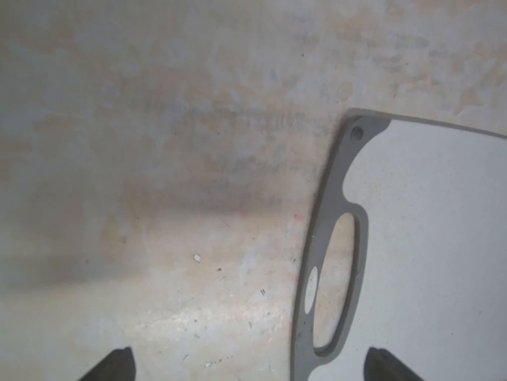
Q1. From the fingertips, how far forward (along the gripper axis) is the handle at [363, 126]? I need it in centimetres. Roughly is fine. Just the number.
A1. 9

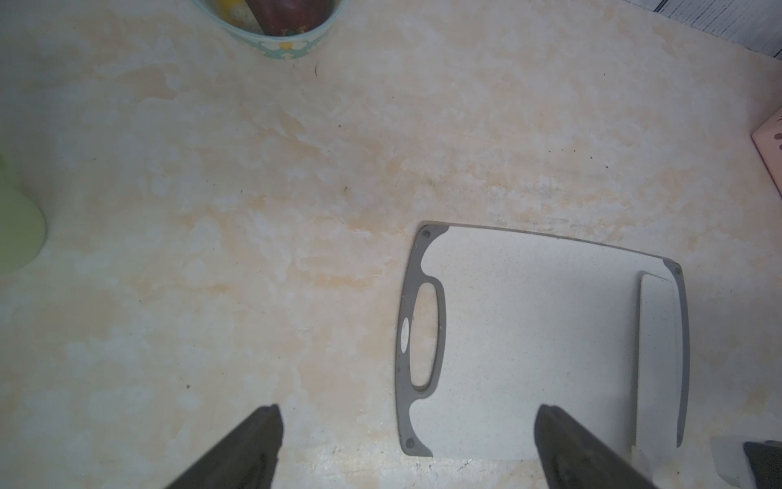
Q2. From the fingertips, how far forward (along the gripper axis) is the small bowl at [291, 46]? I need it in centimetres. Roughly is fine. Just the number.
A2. 19

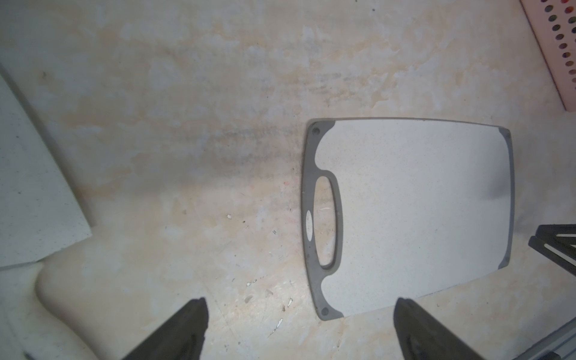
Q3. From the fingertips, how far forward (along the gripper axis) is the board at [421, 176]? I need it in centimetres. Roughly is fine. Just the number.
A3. 17

